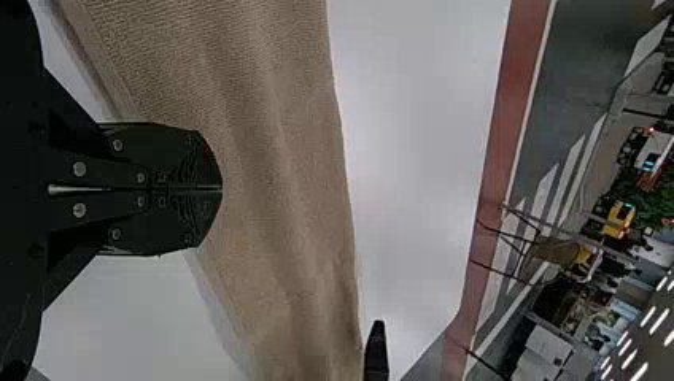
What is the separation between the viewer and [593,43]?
3471 millimetres

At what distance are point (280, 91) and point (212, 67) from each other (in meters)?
0.054

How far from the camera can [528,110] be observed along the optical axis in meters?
2.964

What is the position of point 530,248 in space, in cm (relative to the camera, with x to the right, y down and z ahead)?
(175.9, 54.3, 312.0)

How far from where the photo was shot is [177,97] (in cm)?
21.5

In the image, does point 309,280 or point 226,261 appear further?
point 309,280

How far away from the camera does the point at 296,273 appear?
1.119ft

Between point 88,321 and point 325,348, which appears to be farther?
point 325,348

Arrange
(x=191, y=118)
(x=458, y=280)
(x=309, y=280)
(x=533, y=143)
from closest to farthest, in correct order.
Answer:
(x=191, y=118), (x=309, y=280), (x=458, y=280), (x=533, y=143)

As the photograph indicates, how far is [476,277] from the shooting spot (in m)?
3.795

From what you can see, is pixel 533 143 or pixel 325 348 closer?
pixel 325 348

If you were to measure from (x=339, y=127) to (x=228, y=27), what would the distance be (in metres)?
0.130

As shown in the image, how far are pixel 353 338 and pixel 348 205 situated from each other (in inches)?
8.79

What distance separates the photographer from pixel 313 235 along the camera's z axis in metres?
0.339

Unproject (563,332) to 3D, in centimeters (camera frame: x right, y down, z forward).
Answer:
(465.4, 295.8, 700.8)

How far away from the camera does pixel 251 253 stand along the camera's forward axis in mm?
304

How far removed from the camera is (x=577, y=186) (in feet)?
18.259

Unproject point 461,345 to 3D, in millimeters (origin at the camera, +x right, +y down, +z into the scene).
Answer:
(1626, 2043, 4466)

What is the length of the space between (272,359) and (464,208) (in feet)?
1.348

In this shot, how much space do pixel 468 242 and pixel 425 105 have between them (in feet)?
1.273

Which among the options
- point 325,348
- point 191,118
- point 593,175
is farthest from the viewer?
point 593,175

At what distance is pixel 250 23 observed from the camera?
224mm

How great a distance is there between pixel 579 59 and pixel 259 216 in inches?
162.40
